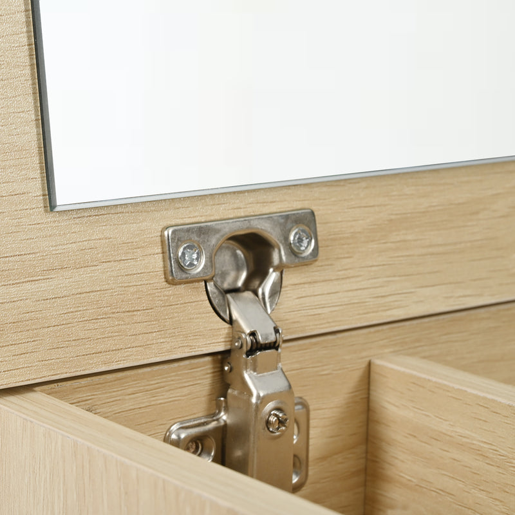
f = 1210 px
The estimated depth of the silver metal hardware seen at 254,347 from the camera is 0.49 m.
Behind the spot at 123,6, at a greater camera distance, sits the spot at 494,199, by 0.10 m.
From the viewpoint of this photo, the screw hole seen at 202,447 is 0.50 m away.
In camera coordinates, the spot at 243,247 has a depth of 0.51 m.
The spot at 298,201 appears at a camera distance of 0.51 m.
